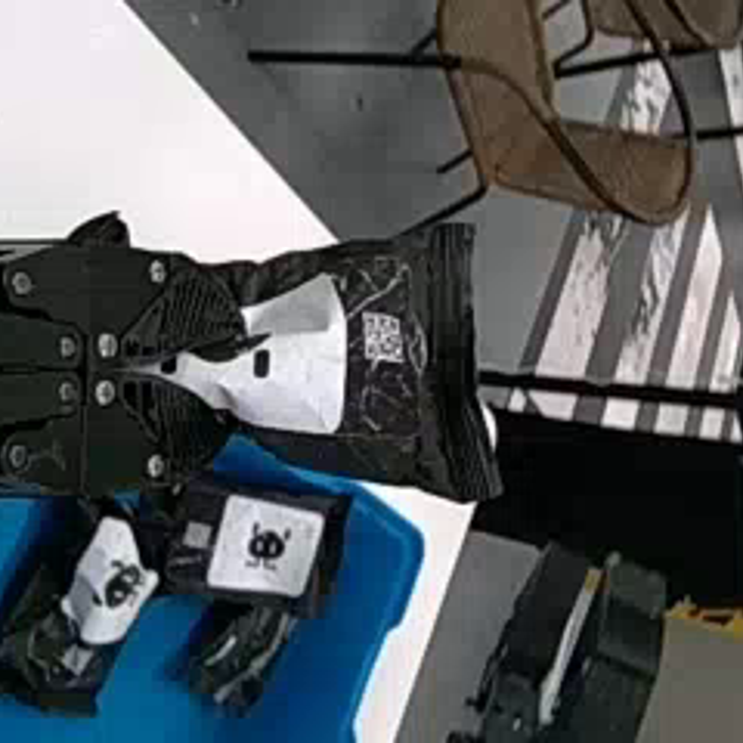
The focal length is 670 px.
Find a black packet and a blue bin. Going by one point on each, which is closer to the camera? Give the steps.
Black packet: at (255, 549), depth ≈ 42.7 cm
Blue bin: at (311, 682), depth ≈ 52.1 cm
Compare the depths: 42.7 < 52.1
Closer to the camera: black packet
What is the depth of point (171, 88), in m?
0.430
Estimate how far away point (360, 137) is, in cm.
166.2
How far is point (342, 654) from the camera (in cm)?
52.5
